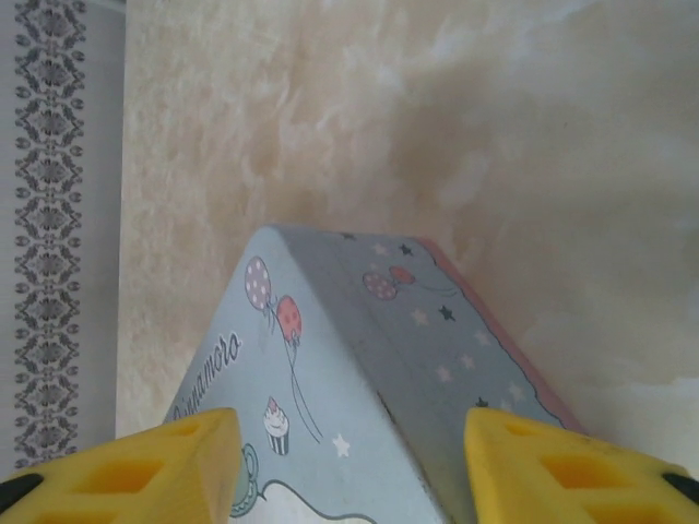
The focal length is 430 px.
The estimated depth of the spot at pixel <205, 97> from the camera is 35 cm.
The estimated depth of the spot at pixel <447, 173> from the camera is 17 cm.
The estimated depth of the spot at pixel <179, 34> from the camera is 39 cm.
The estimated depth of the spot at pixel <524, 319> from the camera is 15 cm.
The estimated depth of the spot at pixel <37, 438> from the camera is 57 cm.
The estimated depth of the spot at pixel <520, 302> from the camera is 15 cm.
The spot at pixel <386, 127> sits 20 cm from the camera.
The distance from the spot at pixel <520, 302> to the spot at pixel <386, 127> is 10 cm.
